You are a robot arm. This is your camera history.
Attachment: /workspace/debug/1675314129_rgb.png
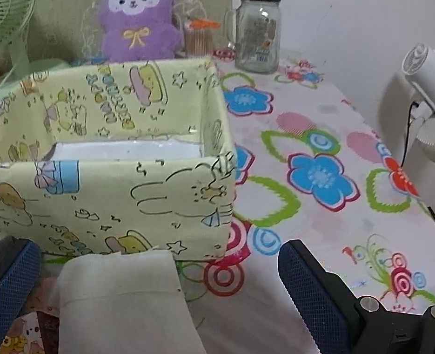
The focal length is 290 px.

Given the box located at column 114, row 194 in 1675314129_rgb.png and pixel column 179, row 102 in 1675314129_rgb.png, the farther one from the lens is pixel column 179, row 102 in 1675314129_rgb.png.
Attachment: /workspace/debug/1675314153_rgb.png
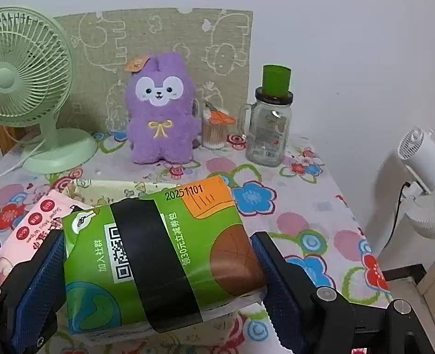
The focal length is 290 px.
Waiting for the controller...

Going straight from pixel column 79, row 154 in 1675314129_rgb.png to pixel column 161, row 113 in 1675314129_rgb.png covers 4.0 in.
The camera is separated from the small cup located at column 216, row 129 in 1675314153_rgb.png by 22.8 in.
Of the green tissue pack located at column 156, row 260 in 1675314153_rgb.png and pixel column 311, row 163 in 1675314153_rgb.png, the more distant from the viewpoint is pixel column 311, row 163 in 1675314153_rgb.png.
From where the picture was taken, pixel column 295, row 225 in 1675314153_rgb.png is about 17.0 in away.
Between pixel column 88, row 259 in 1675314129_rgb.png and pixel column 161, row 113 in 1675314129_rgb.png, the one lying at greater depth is pixel column 161, row 113 in 1675314129_rgb.png.
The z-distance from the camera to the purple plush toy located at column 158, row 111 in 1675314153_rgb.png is 20.0 in.
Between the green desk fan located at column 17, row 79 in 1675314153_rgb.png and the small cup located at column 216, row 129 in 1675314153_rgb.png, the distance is 15.3 in.
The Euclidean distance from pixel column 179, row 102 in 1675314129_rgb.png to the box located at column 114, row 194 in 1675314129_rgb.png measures 6.0 in.
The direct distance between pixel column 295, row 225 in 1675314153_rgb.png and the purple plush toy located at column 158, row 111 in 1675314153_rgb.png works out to 12.2 in.
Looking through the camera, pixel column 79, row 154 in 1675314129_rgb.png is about 11.1 in away.
